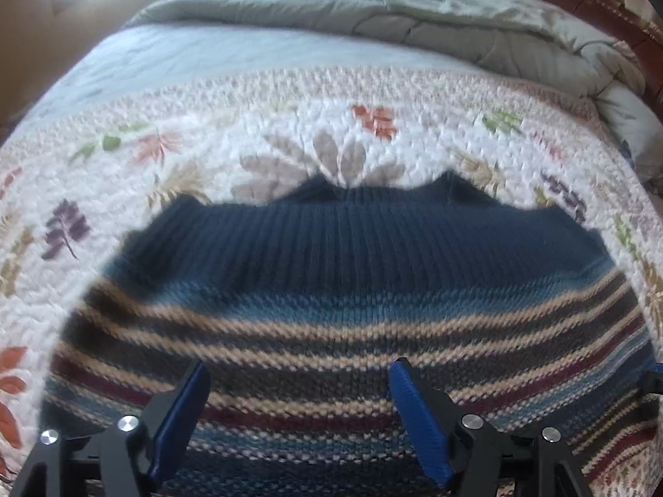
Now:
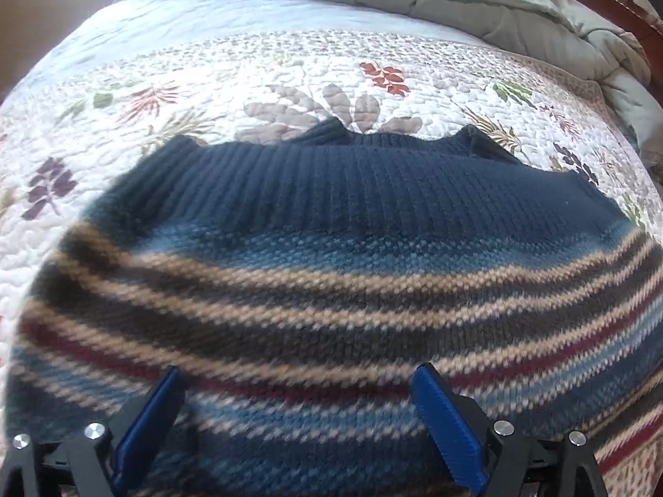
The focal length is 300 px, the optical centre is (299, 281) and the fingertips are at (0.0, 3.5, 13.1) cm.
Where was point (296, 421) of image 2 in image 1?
[276, 446]
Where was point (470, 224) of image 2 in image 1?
[436, 277]
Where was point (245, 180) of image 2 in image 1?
[239, 241]
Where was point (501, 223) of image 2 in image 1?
[468, 272]
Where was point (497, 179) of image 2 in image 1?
[471, 226]
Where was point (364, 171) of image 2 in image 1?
[342, 231]
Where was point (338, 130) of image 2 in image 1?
[324, 185]
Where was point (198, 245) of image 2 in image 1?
[199, 299]
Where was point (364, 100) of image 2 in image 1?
[351, 148]
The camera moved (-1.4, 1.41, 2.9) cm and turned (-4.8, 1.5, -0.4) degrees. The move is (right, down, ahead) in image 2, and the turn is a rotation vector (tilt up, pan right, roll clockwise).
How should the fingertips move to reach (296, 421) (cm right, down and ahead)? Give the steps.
In image 1: (276, 446)
Lens distortion: too large to triangulate
Depth by eye ≈ 10.6 cm
Right of the camera ≈ -0.1 cm
Down from the camera ≈ 5.4 cm
Offset = (right, down, depth) - fingertips = (-0.1, 5.4, 10.6) - (0.0, 3.5, 13.1) = (-0.1, 1.9, -2.5) cm
Between the fingers? maybe
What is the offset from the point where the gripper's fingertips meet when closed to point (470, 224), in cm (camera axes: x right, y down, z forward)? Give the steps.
In image 1: (436, 277)
Lens distortion: too large to triangulate
Depth by eye ≈ 14.2 cm
Right of the camera ≈ 9.3 cm
Down from the camera ≈ -3.1 cm
Offset = (right, down, depth) - fingertips = (9.3, -3.1, 14.2) - (0.0, 3.5, 13.1) = (9.3, -6.6, 1.1) cm
Between the fingers? no
